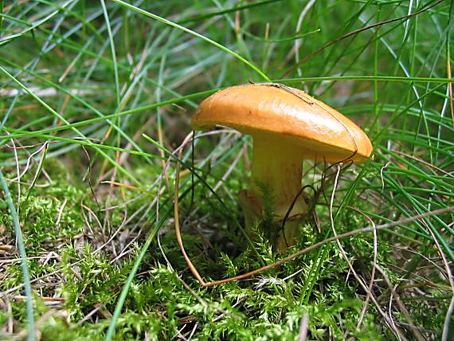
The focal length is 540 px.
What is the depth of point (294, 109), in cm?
18.8
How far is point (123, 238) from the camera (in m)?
0.244
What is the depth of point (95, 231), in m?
0.243
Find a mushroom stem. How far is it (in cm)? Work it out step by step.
Location: (275, 187)
Endpoints: (272, 137), (279, 250)
Size in pixels = sqrt((279 - 272)**2 + (250 - 137)**2) = 113 px
True size ~ 4.9 cm
Depth = focal length * true size / size in pixels = 540 * 4.9 / 113 = 23.4 cm
